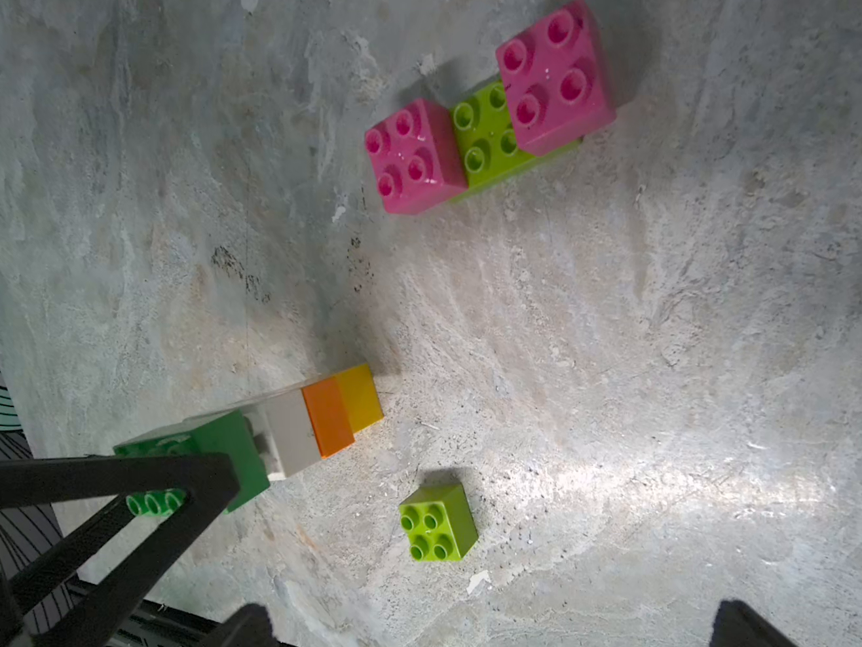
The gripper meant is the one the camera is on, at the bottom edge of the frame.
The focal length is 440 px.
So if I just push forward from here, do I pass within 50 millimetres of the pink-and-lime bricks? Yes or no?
no

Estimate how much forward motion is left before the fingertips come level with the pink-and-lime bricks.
About 129 millimetres.

